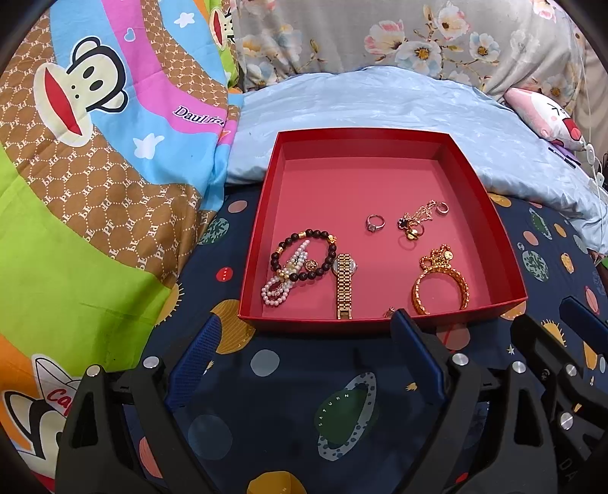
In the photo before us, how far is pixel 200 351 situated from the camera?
8.4cm

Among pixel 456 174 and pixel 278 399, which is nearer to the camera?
pixel 278 399

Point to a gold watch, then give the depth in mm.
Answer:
(344, 288), 205 mm

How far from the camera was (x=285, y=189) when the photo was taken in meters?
0.287

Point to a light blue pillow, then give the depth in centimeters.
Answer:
[380,102], 53.6 centimeters

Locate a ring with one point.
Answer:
[374,222]

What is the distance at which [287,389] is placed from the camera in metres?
0.157

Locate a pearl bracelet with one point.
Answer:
[279, 290]

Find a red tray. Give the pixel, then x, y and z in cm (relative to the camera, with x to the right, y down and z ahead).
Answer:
[288,326], at (-1.1, 5.8, 16.3)

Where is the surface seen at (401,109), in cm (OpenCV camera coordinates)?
(24.6, -34.9, 48.3)

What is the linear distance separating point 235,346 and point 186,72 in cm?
58.8

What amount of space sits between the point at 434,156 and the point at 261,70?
3.084 ft

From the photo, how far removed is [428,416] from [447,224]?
7.92 inches

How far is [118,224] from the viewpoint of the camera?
212 millimetres

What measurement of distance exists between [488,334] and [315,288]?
174 mm

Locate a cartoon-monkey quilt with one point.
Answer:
(95, 171)

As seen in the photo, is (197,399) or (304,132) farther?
(304,132)

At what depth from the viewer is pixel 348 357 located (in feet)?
0.556

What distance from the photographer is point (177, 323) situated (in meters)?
0.206

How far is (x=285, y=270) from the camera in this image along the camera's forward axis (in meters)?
0.214

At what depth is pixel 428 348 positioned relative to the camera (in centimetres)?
7.4

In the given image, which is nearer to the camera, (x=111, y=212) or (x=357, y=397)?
(x=357, y=397)

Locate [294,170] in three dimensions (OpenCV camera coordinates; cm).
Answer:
(-1.3, -10.4, 30.5)
